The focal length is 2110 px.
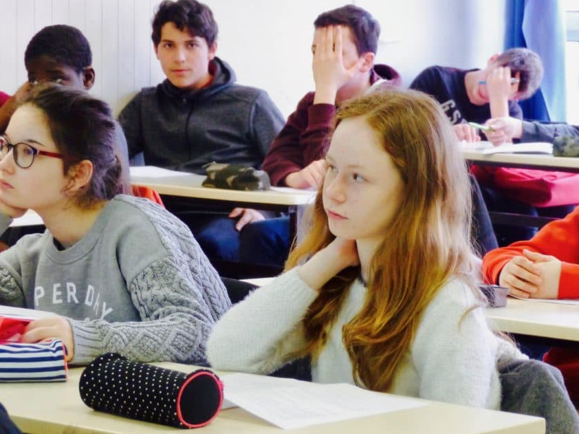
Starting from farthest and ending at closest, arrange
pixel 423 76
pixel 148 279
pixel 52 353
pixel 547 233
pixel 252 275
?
pixel 423 76 > pixel 252 275 > pixel 547 233 > pixel 148 279 > pixel 52 353

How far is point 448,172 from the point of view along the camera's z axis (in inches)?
130

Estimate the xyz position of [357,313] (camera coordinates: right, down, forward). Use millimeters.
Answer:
(107, 151, 3289)

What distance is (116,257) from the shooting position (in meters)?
3.76

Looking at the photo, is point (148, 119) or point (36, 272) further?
point (148, 119)

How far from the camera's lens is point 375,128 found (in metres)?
3.28

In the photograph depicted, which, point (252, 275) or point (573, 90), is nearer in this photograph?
point (252, 275)

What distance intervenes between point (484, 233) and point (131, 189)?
1.38 meters

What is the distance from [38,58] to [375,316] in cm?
465

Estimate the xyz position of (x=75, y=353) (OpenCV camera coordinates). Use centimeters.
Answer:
(-33, 21, 323)

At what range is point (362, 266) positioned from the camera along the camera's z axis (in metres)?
3.37

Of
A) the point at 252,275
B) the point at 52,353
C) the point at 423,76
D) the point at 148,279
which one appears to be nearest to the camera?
the point at 52,353

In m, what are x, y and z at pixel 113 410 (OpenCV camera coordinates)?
(-0.22, 0.24, 2.63)

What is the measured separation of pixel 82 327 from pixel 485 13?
9763 millimetres

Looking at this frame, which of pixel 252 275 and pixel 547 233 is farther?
pixel 252 275

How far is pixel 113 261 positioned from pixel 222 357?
0.52 metres

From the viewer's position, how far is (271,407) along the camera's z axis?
265 cm

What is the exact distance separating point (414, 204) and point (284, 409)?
2.27 feet

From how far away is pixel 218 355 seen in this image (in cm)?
329

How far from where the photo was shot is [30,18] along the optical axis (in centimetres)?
844

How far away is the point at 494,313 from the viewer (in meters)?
3.83

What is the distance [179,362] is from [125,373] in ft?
2.65

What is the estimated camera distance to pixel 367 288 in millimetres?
3305
